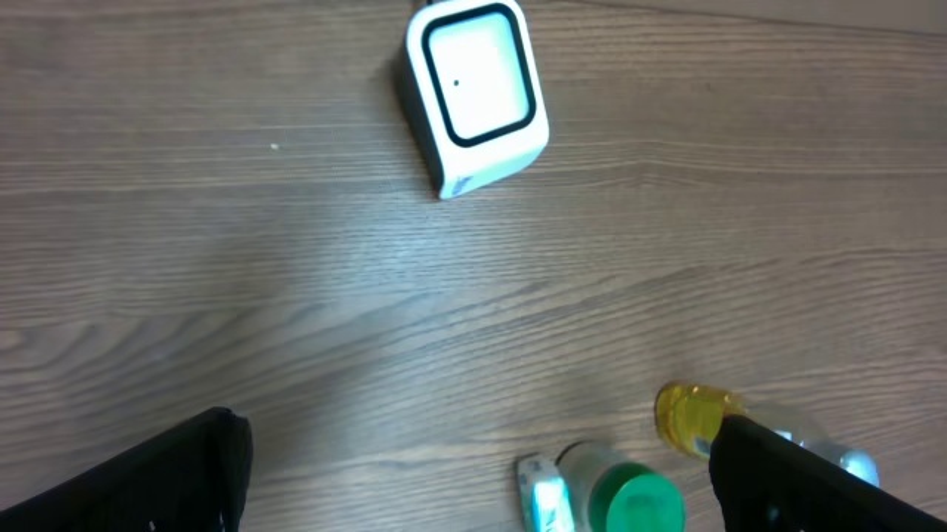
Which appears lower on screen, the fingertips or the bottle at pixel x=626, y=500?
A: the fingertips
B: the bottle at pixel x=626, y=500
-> B: the bottle at pixel x=626, y=500
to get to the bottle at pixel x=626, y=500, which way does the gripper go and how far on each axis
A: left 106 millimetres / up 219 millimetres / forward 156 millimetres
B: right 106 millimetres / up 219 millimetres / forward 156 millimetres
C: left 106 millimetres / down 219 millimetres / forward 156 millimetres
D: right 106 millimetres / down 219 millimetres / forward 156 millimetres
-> D: right 106 millimetres / down 219 millimetres / forward 156 millimetres
